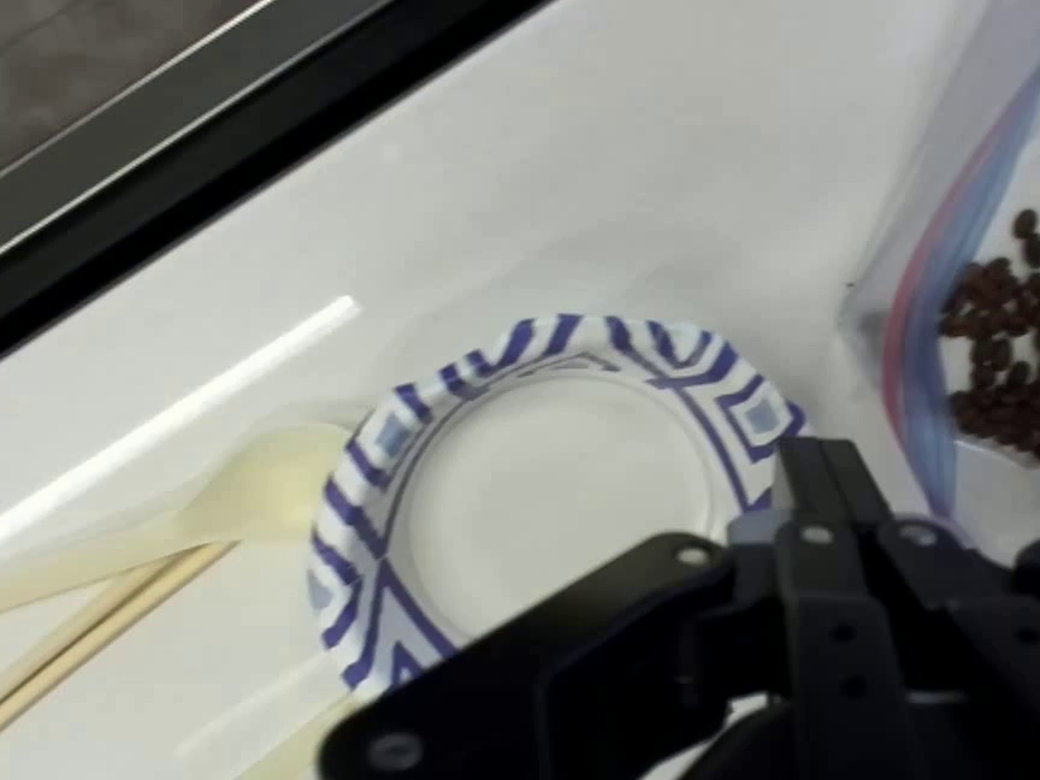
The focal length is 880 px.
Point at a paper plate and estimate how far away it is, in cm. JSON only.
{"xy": [578, 442], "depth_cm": 27.6}
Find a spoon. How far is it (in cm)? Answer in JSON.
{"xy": [256, 498], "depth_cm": 24.8}
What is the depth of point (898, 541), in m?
0.13
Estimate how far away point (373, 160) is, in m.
0.23
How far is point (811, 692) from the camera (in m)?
0.09
